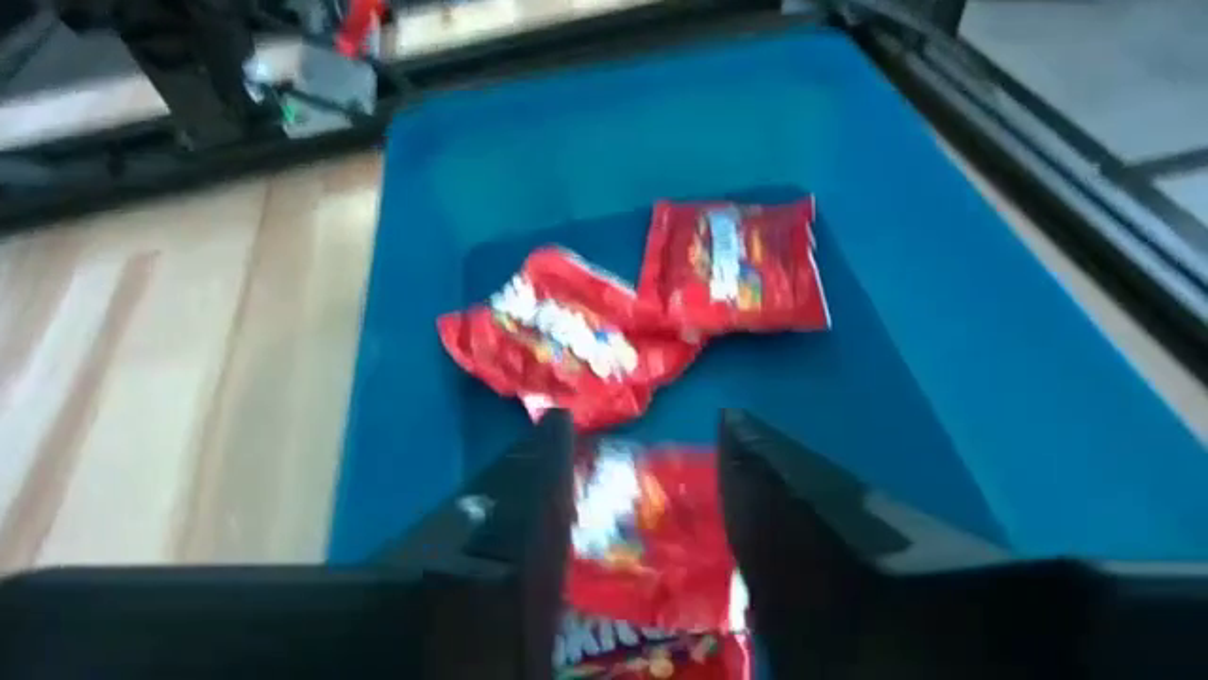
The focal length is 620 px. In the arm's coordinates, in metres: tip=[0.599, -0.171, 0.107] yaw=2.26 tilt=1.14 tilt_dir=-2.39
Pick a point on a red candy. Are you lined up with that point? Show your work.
Red candy: pixel (642, 539)
Going straight down, the gripper lands at: (677, 602)
Offset right in the image ≈ -0.008 m
Offset up in the image ≈ 0.017 m
Image right, in the arm's axes = (cos(yaw), sin(yaw)) = (cos(2.26), sin(2.26)) = (-0.636, 0.772)
Image up, in the arm's axes = (-sin(yaw), cos(yaw)) = (-0.772, -0.636)
Move = offset right × image right + offset up × image up = -0.008 × (-0.636, 0.772) + 0.017 × (-0.772, -0.636) = (-0.008, -0.017) m
New position = tip + move = (0.599, -0.171) + (-0.008, -0.017) = (0.591, -0.188) m
Distance to move = √((-0.008)² + (-0.017)²) = 0.019 m
Lined up (within 0.02 m)? 0.019 < 0.02, so yes
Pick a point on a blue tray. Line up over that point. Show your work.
Blue tray: pixel (906, 284)
Going straight down, the gripper lands at: (677, 602)
Offset right in the image ≈ 0.090 m
Offset up in the image ≈ 0.103 m
Image right, in the arm's axes = (cos(yaw), sin(yaw)) = (cos(2.26), sin(2.26)) = (-0.636, 0.772)
Image up, in the arm's axes = (-sin(yaw), cos(yaw)) = (-0.772, -0.636)
Move = offset right × image right + offset up × image up = 0.090 × (-0.636, 0.772) + 0.103 × (-0.772, -0.636) = (-0.137, 0.004) m
New position = tip + move = (0.599, -0.171) + (-0.137, 0.004) = (0.462, -0.167) m
Distance to move = √((-0.137)² + 0.004²) = 0.137 m
Lined up to begin with (within 0.02 m)? 0.137 ≥ 0.02, so no
